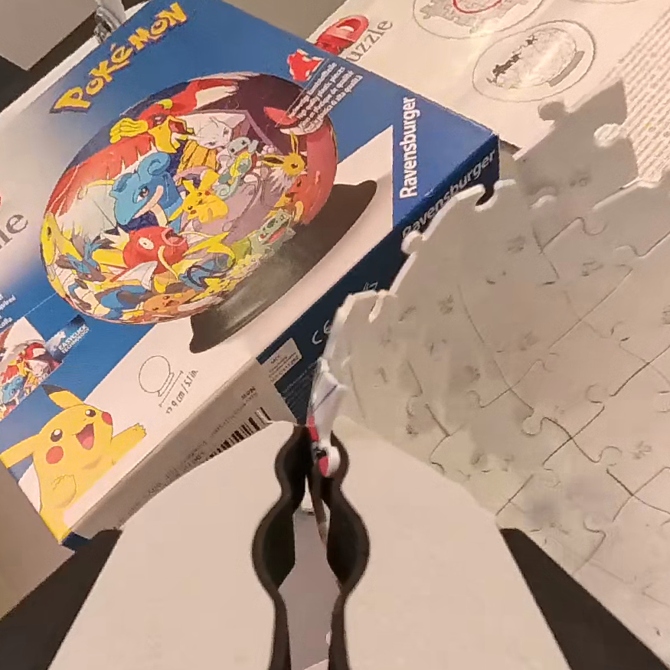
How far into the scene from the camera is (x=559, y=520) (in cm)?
17.2

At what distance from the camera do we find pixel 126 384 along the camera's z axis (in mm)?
200

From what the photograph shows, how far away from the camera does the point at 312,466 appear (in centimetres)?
12.1

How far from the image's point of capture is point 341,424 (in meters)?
0.119

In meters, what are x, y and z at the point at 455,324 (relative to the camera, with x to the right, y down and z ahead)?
(0.031, 0.000, 0.168)

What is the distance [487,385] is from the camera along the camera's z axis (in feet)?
0.579

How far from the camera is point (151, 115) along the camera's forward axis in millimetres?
277

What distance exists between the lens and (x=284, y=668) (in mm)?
66

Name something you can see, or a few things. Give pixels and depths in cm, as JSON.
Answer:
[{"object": "half-built shell", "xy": [651, 426], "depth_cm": 16.9}]

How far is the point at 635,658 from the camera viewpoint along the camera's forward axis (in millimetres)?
68
